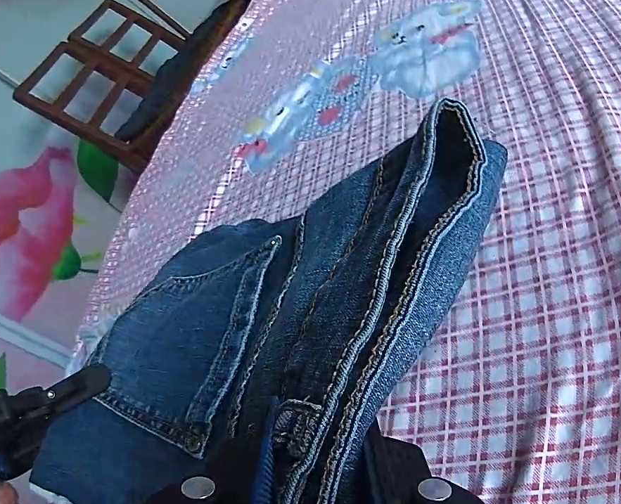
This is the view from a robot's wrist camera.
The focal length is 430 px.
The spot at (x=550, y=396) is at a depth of 15.0 centimetres.
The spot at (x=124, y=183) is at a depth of 162.1 centimetres.
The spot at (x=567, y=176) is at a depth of 19.5 centimetres.
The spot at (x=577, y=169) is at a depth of 19.3 centimetres.
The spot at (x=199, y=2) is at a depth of 190.9 centimetres.
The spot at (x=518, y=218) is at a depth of 20.3 centimetres.
